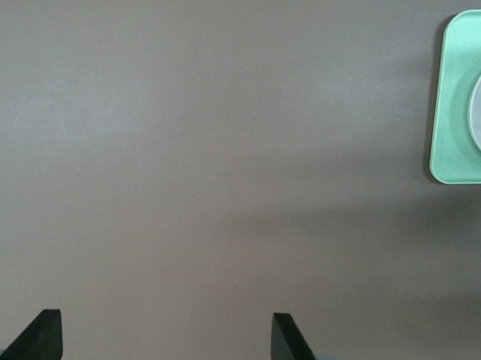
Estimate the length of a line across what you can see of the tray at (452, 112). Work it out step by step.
Physical span ≈ 26.0 cm
Edges: (452, 17), (452, 184)
Apparent span = 184 - 17 = 167 px
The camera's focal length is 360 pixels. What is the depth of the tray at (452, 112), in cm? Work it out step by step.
Depth = focal length * physical span / apparent span = 360 * 26.0 / 167 = 56.0 cm
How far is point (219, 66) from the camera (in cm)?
56.1
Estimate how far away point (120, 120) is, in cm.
57.4
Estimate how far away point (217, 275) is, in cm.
61.7
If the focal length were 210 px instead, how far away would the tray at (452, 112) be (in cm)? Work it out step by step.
Depth = focal length * physical span / apparent span = 210 * 26.0 / 167 = 32.7 cm
